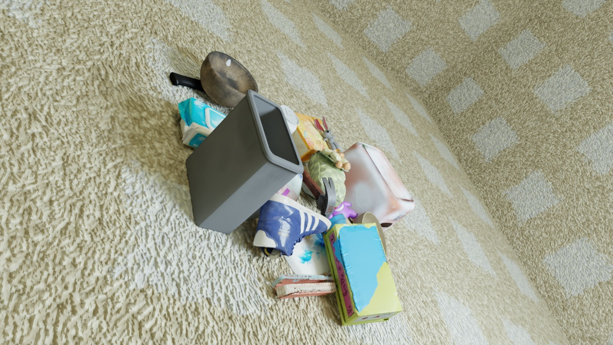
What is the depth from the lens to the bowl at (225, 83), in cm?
116.5
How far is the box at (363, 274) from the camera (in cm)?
101.5
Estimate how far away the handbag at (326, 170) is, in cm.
121.5
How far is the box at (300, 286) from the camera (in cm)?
93.0
